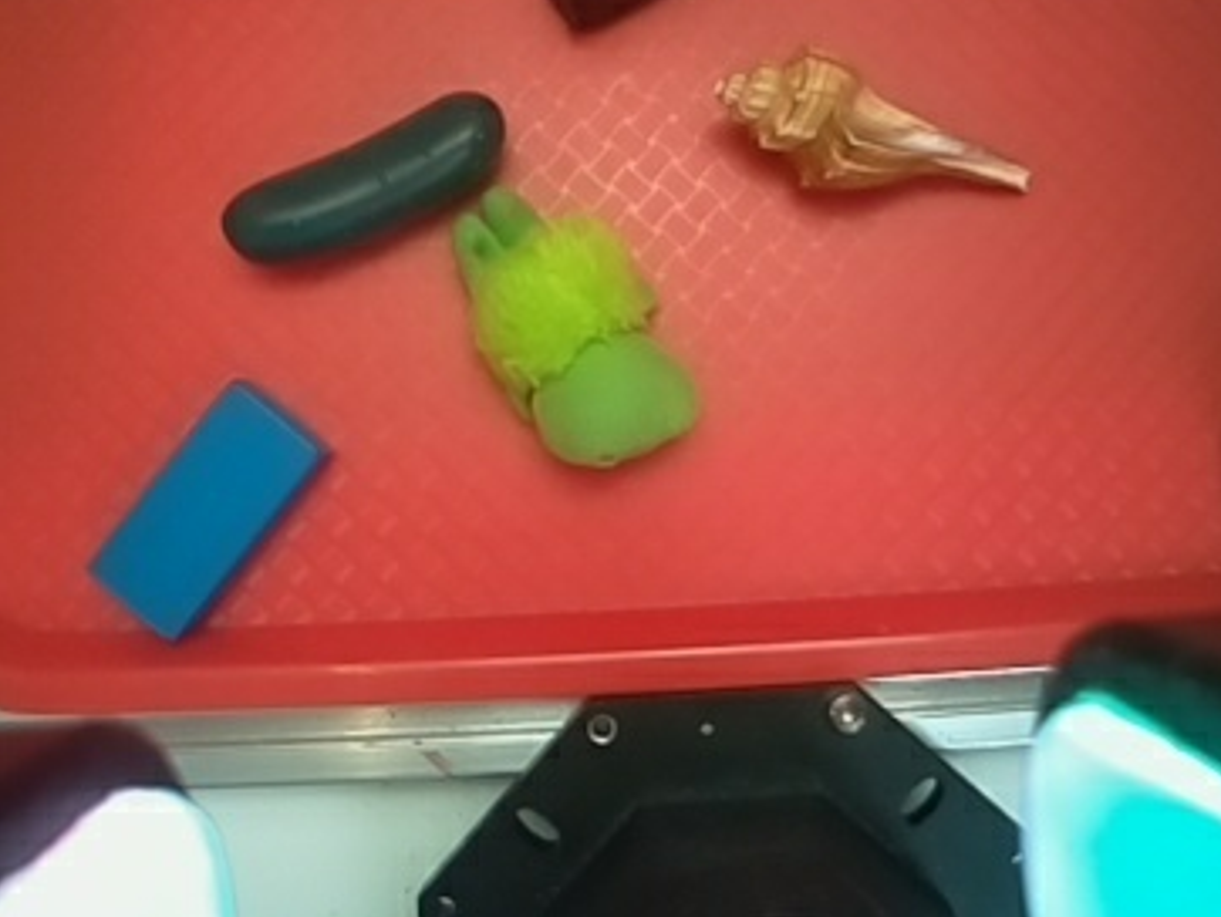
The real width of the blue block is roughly 3.1 cm.
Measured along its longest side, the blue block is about 6.4 cm.
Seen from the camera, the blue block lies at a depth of 28.2 cm.
